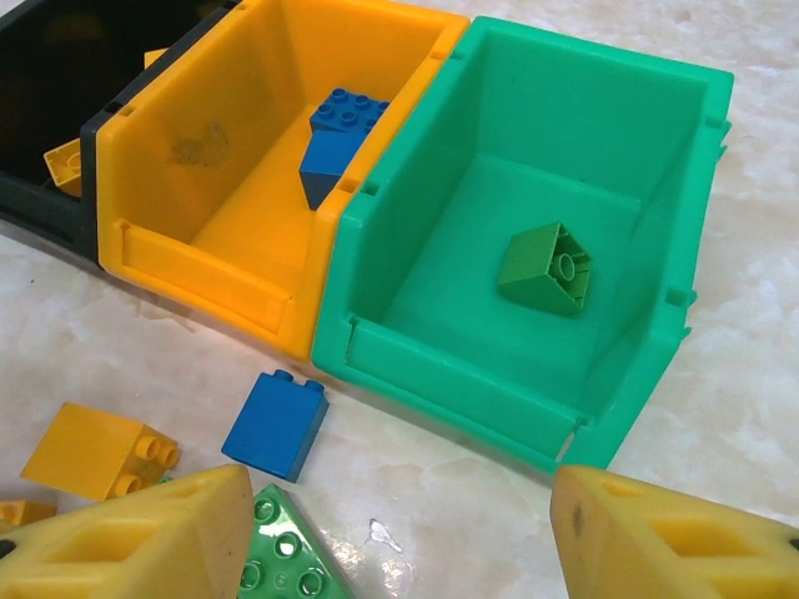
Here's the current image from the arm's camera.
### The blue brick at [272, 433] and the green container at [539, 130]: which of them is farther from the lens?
The green container.

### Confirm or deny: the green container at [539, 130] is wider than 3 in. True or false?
True.

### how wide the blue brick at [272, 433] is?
1.3 in.

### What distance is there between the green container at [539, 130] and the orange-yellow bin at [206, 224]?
7.6 in.

